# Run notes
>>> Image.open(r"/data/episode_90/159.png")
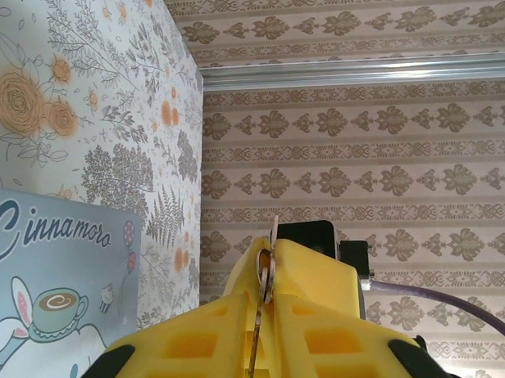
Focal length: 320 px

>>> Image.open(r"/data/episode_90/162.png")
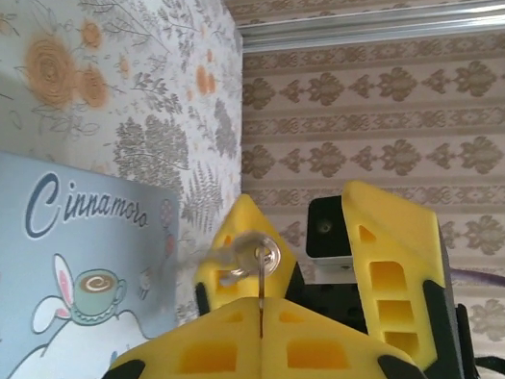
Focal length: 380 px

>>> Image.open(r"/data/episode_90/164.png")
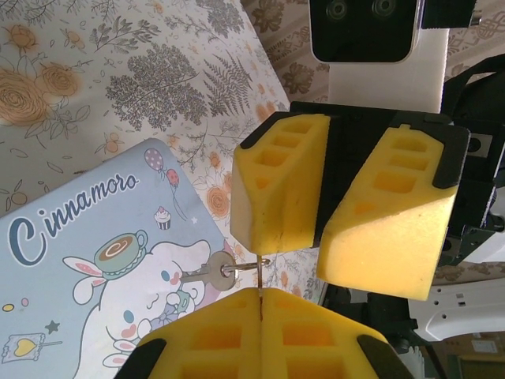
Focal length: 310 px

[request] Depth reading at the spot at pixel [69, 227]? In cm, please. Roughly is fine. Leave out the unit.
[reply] 16
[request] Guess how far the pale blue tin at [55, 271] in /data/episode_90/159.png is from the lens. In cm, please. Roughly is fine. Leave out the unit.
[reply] 14
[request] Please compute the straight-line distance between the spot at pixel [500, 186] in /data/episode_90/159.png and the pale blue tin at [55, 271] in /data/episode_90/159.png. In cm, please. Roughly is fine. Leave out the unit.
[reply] 82
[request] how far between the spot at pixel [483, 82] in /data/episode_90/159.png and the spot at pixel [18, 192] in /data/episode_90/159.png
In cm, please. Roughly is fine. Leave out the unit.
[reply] 89
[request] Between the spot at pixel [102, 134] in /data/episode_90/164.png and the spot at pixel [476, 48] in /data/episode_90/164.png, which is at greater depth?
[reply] spot at pixel [476, 48] in /data/episode_90/164.png
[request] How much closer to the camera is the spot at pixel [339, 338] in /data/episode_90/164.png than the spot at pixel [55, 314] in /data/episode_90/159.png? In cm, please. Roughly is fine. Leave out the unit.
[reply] 8
